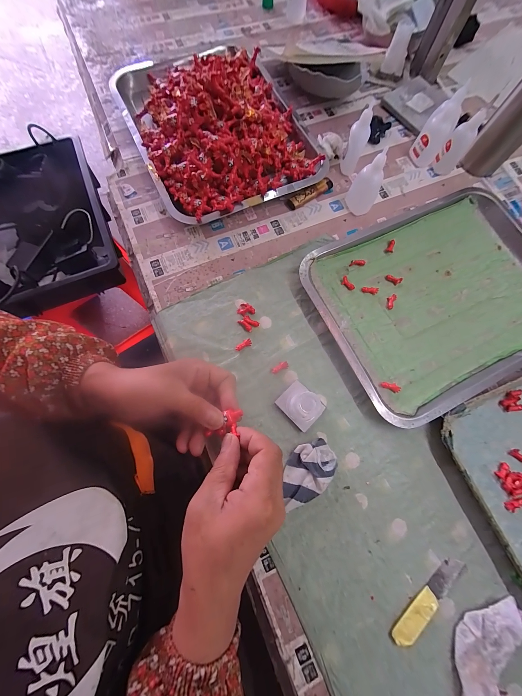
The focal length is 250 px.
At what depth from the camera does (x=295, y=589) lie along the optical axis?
259 mm

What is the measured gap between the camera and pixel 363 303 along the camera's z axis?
352 mm

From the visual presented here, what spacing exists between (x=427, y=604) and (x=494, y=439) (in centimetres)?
19.7

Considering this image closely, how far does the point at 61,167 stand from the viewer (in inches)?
25.13

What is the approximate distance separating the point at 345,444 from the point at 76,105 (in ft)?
7.617

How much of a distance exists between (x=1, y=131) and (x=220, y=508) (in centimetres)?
233.0

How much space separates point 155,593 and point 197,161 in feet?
1.705

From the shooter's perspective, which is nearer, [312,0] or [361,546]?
[361,546]

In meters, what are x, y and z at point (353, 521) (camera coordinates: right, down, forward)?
(0.105, 0.196, 0.282)

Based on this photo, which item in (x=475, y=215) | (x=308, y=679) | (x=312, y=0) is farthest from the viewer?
(x=312, y=0)

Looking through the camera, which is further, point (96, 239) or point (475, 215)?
point (96, 239)

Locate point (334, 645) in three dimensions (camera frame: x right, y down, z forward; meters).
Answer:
(0.073, 0.296, 0.247)

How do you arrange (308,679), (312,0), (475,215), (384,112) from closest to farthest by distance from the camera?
(308,679) → (475,215) → (384,112) → (312,0)

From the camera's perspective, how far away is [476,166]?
1.357 feet

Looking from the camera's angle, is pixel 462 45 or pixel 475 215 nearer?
pixel 475 215

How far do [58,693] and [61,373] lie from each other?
0.760 ft

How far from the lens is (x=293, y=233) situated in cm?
38.3

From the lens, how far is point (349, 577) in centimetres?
26.6

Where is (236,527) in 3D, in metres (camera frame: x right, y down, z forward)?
(-0.018, 0.133, 0.184)

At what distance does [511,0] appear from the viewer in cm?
55.5

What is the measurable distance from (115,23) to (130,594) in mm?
961

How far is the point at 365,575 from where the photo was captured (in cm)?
26.7

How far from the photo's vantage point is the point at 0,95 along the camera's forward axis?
4.946 feet
